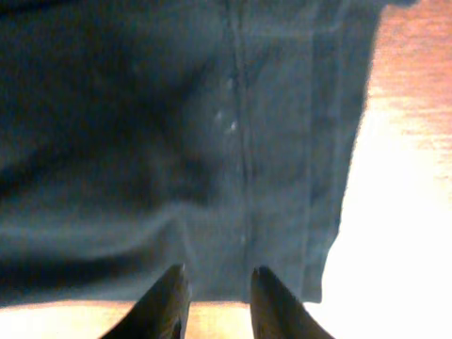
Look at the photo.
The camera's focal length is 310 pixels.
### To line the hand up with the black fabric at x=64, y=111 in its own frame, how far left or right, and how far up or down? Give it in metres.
You'd move 0.054 m left and 0.045 m up.

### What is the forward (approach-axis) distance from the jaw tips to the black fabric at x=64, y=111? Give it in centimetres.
3.2 cm along the approach axis.

